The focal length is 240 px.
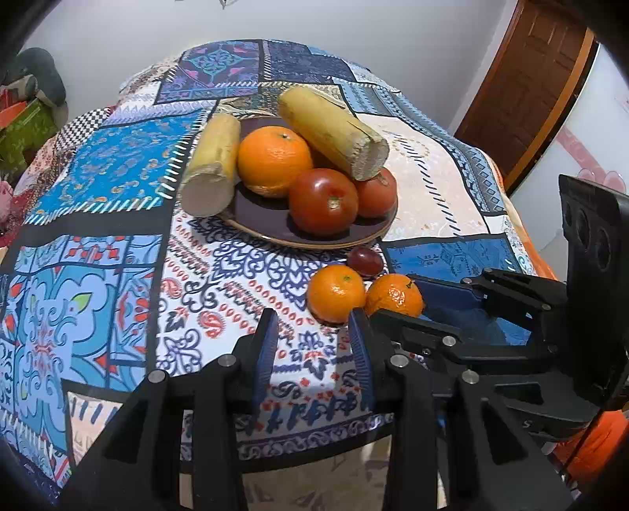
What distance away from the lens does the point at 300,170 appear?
0.17m

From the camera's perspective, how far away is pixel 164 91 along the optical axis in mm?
314

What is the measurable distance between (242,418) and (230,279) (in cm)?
8.2

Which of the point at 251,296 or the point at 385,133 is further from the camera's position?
the point at 385,133

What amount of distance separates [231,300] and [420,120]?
0.48 metres

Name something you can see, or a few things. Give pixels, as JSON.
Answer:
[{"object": "cloth-covered table", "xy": [97, 275]}, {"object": "brown door", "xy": [527, 87]}]

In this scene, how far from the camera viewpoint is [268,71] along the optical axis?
390mm

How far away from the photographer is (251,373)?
0.07 meters

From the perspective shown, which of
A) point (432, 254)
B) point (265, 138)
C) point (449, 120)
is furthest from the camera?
point (449, 120)

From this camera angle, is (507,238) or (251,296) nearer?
(251,296)

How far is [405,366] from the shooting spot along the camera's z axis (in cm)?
7.2

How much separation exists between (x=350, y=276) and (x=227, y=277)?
0.245 feet

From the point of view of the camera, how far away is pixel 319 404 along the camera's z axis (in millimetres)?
106

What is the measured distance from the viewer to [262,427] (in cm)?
9.2

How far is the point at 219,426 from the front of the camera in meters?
0.05

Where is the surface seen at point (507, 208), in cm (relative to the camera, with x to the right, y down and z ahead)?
(30.3, -7.2, 28.9)

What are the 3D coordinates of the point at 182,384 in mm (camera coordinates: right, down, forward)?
(-46, 46, 66)

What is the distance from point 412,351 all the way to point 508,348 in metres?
0.05
